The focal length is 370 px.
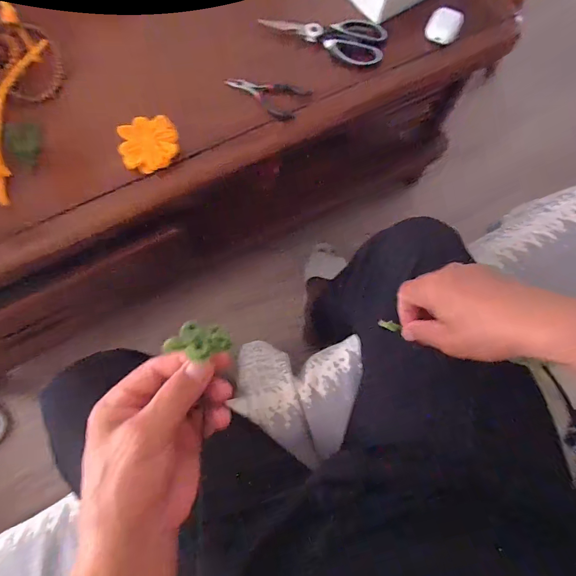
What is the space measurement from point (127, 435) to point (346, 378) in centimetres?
31.6

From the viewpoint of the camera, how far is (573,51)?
133.3 centimetres

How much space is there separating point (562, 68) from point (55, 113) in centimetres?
170.3

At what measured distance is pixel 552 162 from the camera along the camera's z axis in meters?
1.559

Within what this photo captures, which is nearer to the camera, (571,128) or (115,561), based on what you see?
(115,561)

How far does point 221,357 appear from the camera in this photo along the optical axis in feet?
0.912

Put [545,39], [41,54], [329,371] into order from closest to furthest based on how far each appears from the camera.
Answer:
[329,371] → [41,54] → [545,39]

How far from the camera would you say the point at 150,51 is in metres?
0.610

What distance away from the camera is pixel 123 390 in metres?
0.260

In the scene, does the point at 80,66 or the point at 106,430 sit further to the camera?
the point at 80,66

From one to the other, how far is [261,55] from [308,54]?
79 millimetres

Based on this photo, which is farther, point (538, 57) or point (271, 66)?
point (538, 57)

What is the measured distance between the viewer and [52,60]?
56.9cm

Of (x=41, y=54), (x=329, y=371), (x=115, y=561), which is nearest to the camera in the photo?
(x=115, y=561)

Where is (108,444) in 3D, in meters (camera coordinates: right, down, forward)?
(-0.110, 0.097, 0.229)

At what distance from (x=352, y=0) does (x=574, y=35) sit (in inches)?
48.64

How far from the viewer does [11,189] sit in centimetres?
51.7

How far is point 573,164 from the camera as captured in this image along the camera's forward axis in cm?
147.2

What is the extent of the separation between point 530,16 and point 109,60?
160.3 centimetres

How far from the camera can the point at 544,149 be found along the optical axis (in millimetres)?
1583

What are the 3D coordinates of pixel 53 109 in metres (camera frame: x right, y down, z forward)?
(-0.353, -0.268, 0.558)

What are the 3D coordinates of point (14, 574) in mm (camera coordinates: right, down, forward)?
(-306, 320, 415)

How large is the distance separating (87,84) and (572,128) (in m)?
1.665
